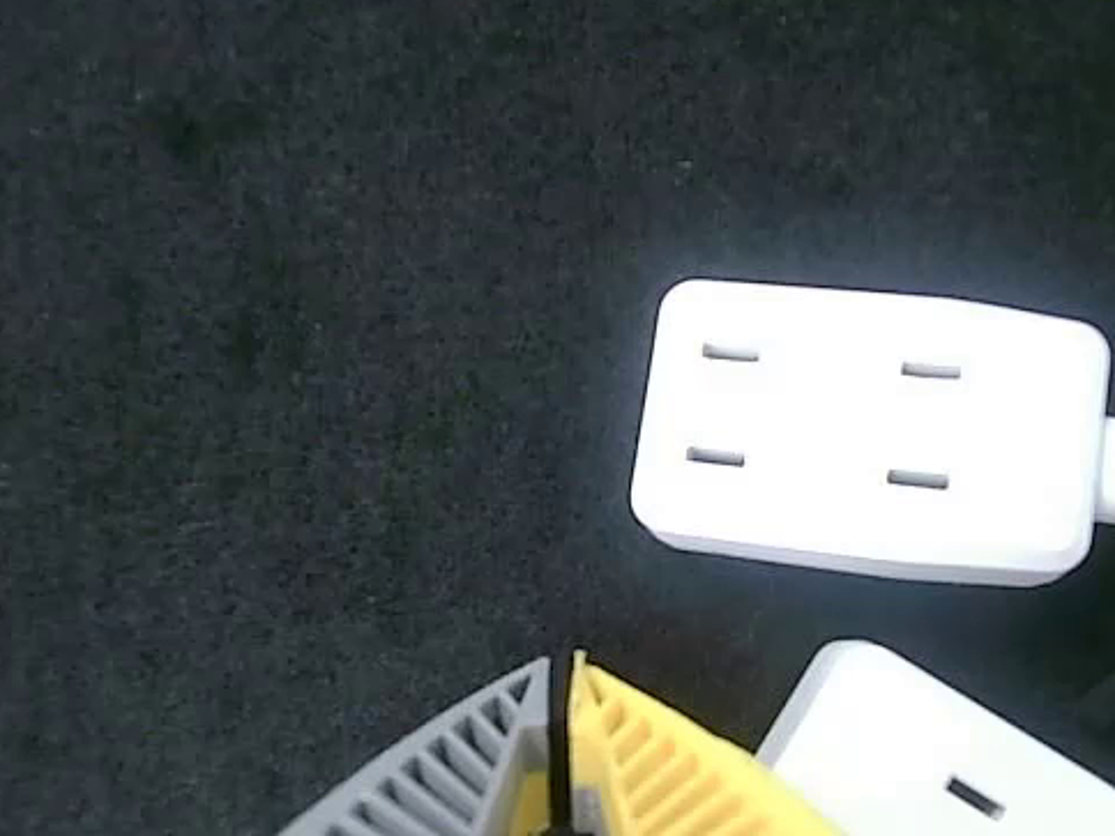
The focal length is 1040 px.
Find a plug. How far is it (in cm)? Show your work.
Pixel: (846, 431)
Edges: (884, 574), (919, 297)
Span in the image = √((919 − 884)² + (574 − 297)²) = 279 px
Actual span ≈ 3.1 cm
Distance from the camera = focal length × actual span ÷ span in the image = 1040 × 3.1 ÷ 279 = 11.6 cm
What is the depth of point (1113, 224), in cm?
13.7
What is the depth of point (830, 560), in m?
0.120
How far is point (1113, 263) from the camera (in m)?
0.137
